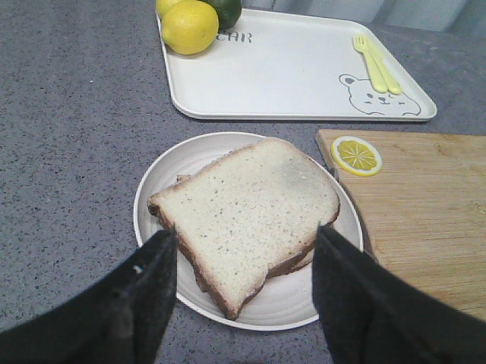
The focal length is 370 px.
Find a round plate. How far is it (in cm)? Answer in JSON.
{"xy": [282, 306], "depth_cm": 29.6}
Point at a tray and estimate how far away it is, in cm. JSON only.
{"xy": [281, 66], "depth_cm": 54.8}
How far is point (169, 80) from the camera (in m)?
0.44
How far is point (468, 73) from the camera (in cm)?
67.5
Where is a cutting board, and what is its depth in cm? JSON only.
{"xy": [421, 208], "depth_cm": 39.8}
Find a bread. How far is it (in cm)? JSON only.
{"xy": [247, 215], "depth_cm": 29.4}
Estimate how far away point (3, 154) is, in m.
0.34
